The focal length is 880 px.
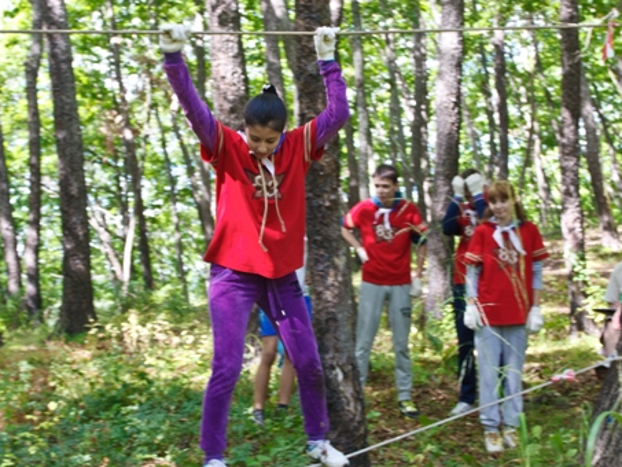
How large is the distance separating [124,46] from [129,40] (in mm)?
213

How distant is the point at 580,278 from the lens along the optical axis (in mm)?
10025

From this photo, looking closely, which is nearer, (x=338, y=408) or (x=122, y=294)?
(x=338, y=408)

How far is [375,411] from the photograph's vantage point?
24.4 ft

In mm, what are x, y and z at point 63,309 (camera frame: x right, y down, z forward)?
(-3318, 1022, 11786)

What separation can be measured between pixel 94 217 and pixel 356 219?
25366mm

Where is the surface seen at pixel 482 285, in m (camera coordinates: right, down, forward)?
(1.24, 0.37, 6.44)

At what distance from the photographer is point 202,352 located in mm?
9818

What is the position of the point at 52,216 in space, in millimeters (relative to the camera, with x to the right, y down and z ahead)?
(-10769, -716, 36588)

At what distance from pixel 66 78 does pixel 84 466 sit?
666cm

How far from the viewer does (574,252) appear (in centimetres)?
1003

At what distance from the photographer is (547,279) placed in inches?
745

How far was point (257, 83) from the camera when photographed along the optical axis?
25122 millimetres

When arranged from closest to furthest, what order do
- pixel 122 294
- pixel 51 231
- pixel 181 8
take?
pixel 122 294 < pixel 181 8 < pixel 51 231

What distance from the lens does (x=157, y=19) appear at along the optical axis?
21.0m

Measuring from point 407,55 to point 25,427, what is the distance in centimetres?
2512

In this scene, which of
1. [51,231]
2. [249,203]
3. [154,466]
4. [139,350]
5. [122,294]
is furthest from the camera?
[51,231]

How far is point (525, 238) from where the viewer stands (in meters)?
6.47

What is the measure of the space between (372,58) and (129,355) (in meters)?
21.1

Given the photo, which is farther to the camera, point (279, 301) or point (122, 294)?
point (122, 294)

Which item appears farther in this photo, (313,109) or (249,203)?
(313,109)

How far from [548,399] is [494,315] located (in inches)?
82.9

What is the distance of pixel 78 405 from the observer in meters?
7.60
